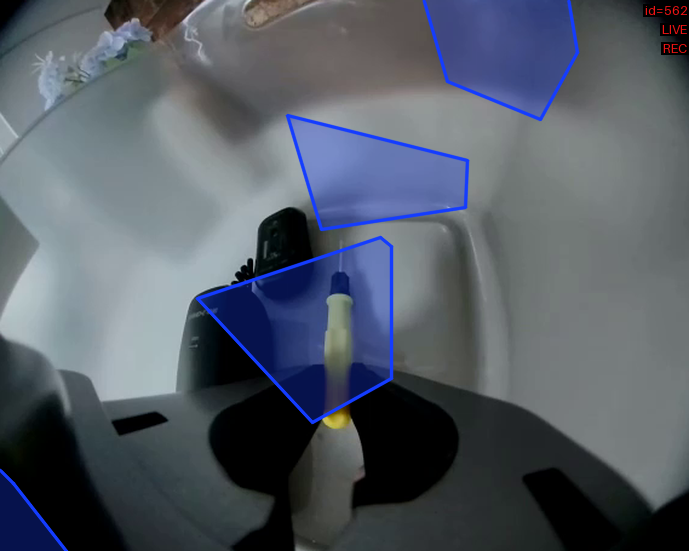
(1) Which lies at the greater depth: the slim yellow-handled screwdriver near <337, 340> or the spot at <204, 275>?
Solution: the spot at <204, 275>
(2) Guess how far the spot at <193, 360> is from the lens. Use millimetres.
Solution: approx. 92 millimetres
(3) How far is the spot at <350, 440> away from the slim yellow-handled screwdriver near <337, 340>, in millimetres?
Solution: approx. 77 millimetres
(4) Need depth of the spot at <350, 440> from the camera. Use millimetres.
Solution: approx. 103 millimetres
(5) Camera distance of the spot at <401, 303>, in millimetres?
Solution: approx. 142 millimetres
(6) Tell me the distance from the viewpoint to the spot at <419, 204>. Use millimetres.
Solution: approx. 173 millimetres
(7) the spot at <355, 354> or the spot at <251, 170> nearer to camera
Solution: the spot at <355, 354>
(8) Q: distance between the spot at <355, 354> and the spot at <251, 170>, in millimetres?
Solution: approx. 319 millimetres
